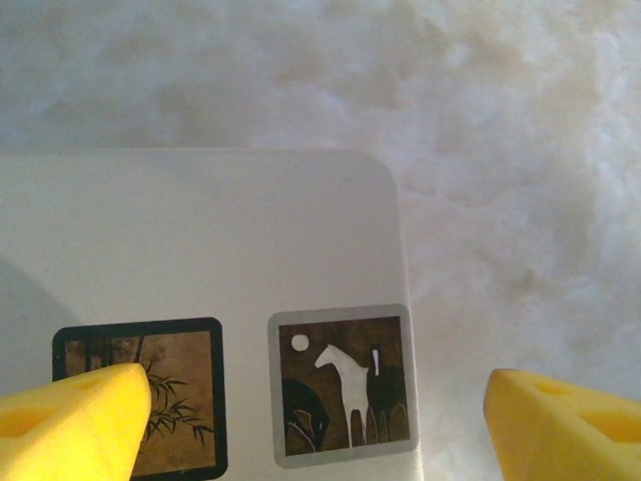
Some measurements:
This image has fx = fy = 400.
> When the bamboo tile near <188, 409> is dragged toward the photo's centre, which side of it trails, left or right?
left
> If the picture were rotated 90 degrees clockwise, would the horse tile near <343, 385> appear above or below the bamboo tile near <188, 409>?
below
